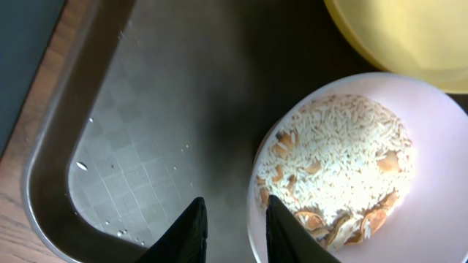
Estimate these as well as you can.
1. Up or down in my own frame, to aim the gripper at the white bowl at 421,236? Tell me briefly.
Move down.
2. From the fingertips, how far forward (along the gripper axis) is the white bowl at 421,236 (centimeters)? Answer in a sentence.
The axial distance from the jaws to the white bowl at 421,236 is 2.8 cm.
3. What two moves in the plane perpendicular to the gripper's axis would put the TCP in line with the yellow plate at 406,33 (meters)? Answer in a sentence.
It's 0.110 m right and 0.065 m up in the gripper's frame.
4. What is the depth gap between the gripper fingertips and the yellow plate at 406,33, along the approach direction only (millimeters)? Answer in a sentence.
The axial distance from the jaws to the yellow plate at 406,33 is 89 mm.
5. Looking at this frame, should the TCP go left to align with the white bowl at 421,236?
Nope
